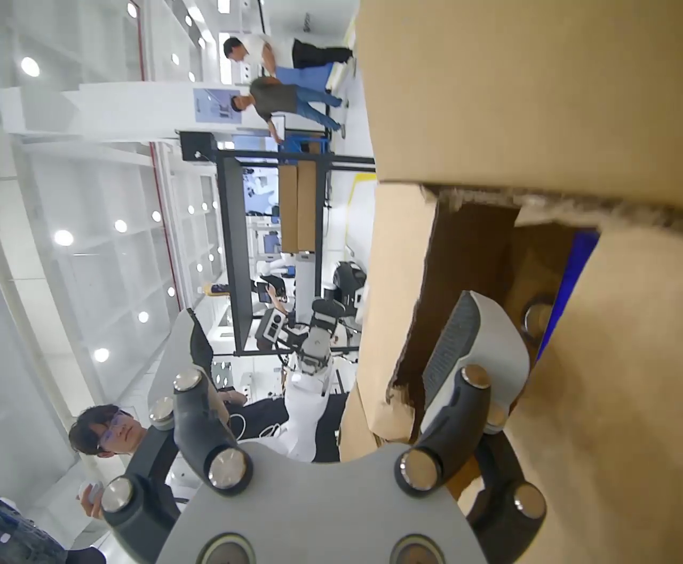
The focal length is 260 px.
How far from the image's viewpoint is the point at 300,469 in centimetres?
5.7

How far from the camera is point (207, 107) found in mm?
3125

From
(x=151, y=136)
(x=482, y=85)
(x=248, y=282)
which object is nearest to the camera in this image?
(x=482, y=85)

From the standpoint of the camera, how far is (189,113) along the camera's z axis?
3.149 m

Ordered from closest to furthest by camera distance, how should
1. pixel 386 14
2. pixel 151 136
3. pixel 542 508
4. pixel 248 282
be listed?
pixel 542 508
pixel 386 14
pixel 248 282
pixel 151 136

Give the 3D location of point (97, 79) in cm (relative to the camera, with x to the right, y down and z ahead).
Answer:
(-343.6, -279.8, 331.1)

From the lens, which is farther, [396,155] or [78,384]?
[78,384]

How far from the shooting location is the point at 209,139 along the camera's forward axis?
10.906 ft

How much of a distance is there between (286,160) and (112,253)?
4.667 m

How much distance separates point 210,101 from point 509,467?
410.9 centimetres

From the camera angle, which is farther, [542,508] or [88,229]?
[88,229]

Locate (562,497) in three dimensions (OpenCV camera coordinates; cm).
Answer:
(7.5, 7.4, 7.9)

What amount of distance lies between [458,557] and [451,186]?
0.431 feet

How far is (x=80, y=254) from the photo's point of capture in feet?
11.421

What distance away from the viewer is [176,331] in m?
0.102

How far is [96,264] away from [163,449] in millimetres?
5145

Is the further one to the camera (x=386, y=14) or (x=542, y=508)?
(x=386, y=14)

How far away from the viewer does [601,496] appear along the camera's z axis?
6.7 centimetres

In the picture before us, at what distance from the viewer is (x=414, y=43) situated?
0.383ft

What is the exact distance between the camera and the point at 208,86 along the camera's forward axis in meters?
3.023

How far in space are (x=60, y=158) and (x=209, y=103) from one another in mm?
2177

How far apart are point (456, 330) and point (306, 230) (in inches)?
32.69

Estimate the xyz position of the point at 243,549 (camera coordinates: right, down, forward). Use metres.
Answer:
(-0.017, 0.049, 0.044)
